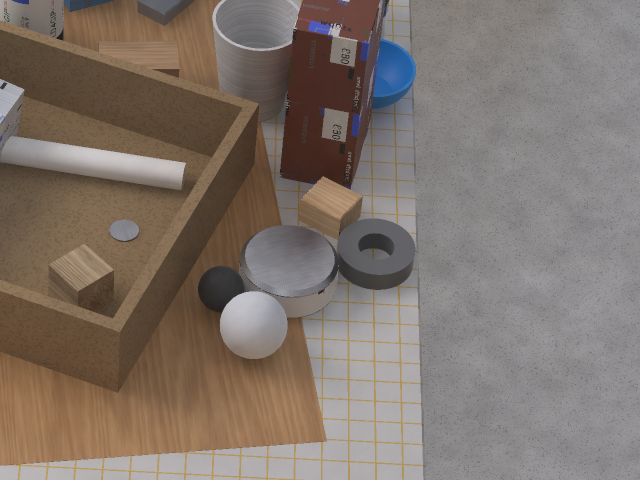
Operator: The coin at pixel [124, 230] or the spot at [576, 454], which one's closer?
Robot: The coin at pixel [124, 230].
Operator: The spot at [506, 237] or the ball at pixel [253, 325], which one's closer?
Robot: The ball at pixel [253, 325].
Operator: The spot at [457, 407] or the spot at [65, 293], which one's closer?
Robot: The spot at [65, 293].
